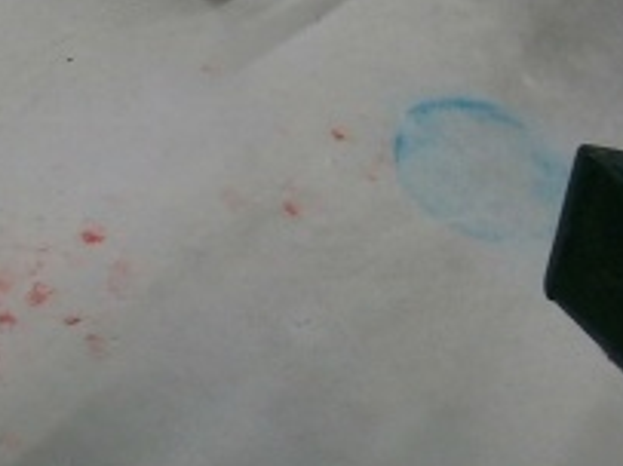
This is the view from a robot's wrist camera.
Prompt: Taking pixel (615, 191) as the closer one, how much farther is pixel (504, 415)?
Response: 5.5 centimetres

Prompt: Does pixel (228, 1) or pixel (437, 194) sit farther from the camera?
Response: pixel (228, 1)

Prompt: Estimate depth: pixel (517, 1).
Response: 22.8 centimetres

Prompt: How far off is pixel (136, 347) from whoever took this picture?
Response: 12.6 centimetres

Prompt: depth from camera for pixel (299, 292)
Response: 14.2 centimetres

